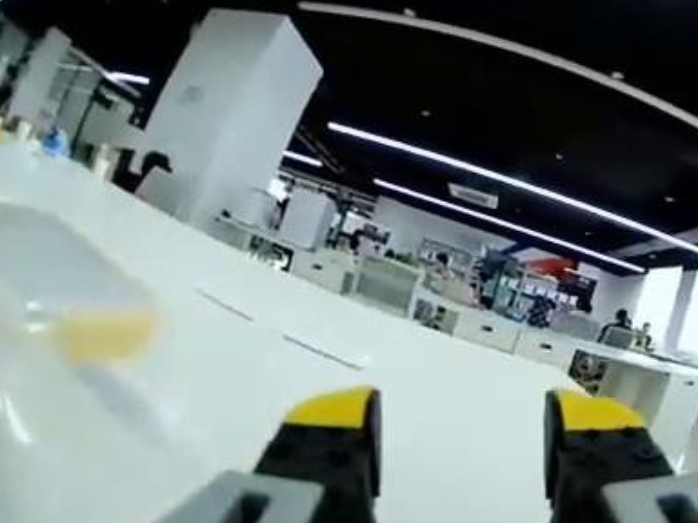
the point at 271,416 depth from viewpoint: 0.30 metres
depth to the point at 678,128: 2.11 metres
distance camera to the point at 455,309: 2.39 metres
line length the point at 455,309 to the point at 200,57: 3.23 metres
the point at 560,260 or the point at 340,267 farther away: the point at 560,260
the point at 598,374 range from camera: 2.92 metres
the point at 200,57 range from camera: 3.16 metres
